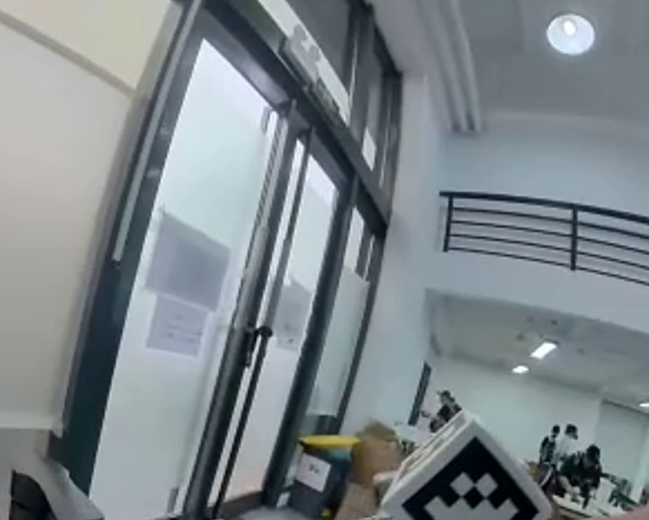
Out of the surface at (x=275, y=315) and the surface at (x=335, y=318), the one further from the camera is the surface at (x=335, y=318).
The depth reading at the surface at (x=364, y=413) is 9.8 feet.
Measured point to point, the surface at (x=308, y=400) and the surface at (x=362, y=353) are 3.4 feet apart.
